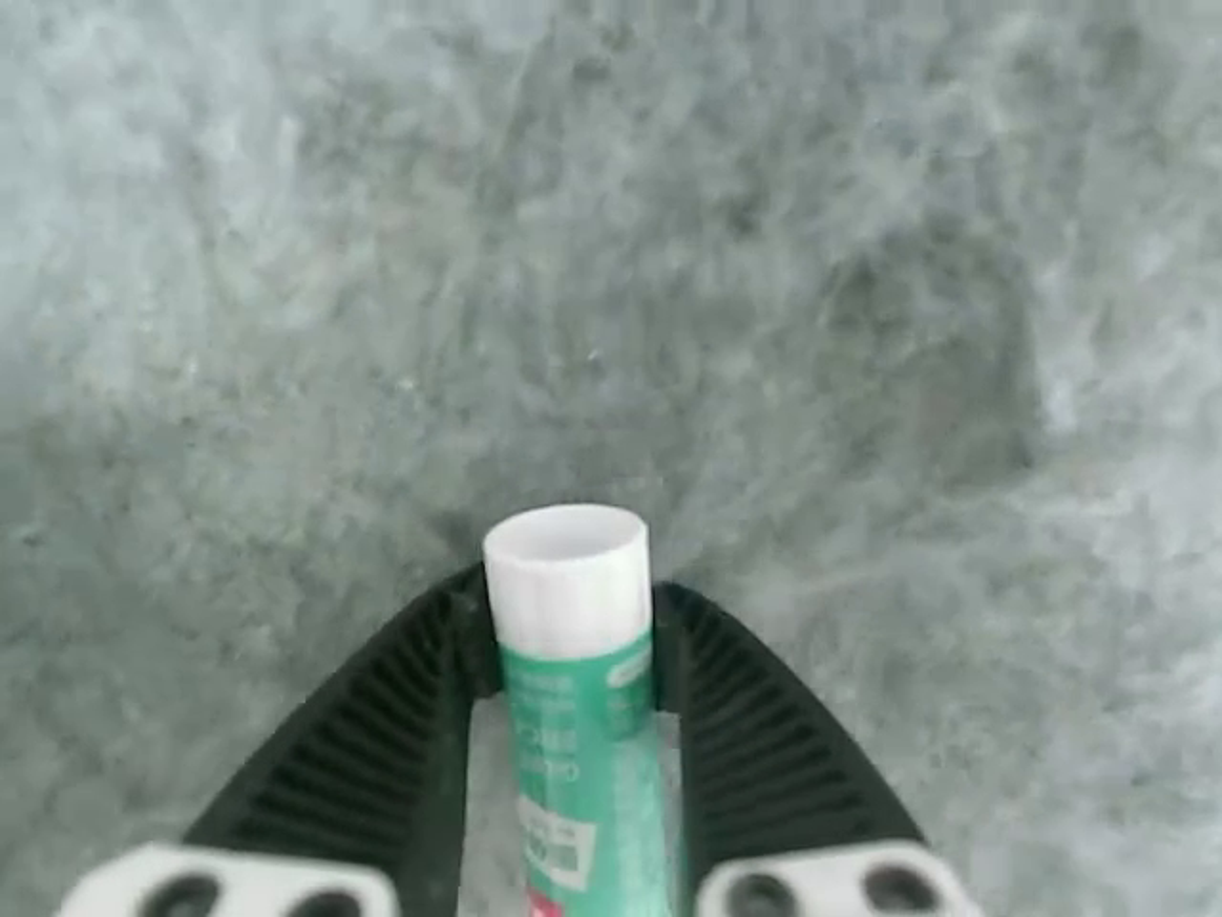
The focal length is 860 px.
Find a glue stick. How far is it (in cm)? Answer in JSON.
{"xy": [566, 568], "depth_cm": 10.4}
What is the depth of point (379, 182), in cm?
10.5
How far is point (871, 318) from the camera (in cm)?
11.4
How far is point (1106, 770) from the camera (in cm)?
14.0
